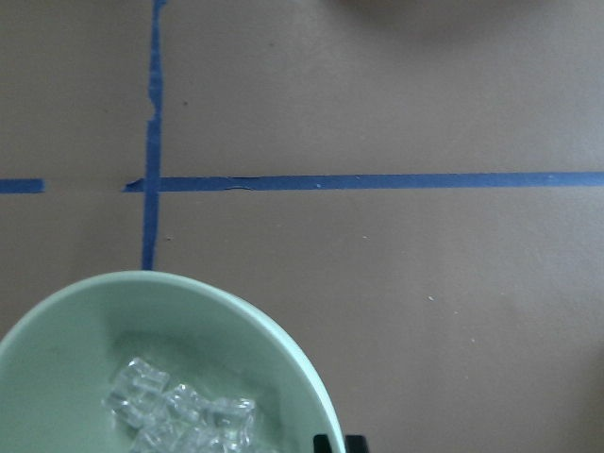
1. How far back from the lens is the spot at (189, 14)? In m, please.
About 0.310m.
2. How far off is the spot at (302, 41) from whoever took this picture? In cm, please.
I'd say 31.2cm.
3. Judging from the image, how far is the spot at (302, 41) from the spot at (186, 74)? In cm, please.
8.5cm
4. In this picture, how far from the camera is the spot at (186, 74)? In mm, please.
I'd say 305mm.
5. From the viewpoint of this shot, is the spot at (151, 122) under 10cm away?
no
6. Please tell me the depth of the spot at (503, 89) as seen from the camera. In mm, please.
The spot at (503, 89) sits about 315mm away.
